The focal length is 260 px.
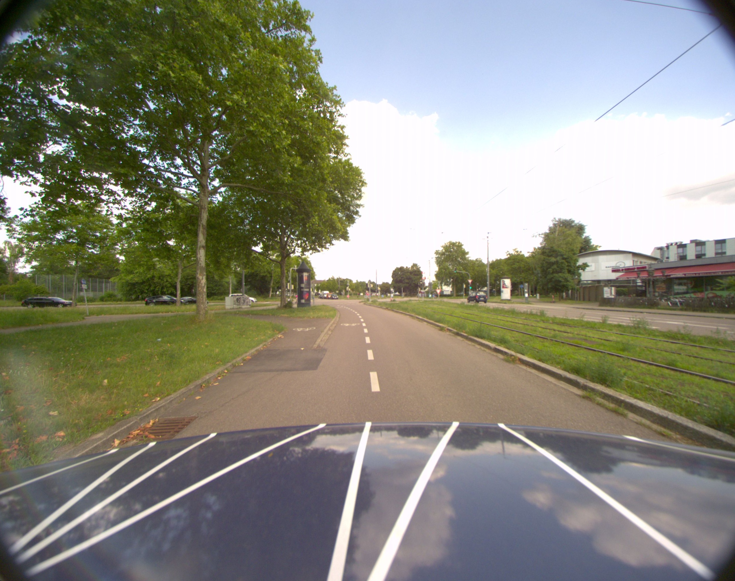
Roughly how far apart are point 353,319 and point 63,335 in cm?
1182

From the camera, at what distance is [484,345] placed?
285 inches

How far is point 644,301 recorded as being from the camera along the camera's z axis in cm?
2222

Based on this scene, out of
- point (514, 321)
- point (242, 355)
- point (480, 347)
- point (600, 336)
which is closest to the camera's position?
point (242, 355)

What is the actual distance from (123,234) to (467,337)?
113 feet

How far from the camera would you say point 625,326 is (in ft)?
39.4

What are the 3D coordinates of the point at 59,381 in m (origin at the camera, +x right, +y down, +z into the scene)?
(-5.42, 1.54, 4.52)

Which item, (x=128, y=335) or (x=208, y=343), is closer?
(x=208, y=343)

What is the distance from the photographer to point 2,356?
632 cm

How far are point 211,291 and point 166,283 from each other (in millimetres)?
8599

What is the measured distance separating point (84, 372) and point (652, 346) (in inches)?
550

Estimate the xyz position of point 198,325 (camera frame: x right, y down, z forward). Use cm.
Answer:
(-700, 132, 1057)

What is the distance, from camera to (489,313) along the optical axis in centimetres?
1858

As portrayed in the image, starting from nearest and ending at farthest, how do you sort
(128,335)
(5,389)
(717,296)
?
1. (5,389)
2. (128,335)
3. (717,296)

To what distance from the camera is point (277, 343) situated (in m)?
8.48

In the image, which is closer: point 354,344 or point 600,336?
point 354,344

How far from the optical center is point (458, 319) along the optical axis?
1517cm

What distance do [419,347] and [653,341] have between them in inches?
295

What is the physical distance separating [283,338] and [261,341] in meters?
1.29

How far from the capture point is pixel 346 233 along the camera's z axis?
1997 centimetres

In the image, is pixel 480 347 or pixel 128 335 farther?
pixel 128 335

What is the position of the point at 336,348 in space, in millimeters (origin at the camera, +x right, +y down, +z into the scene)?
(-993, 1670, 7835)

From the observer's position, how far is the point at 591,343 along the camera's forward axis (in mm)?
7903
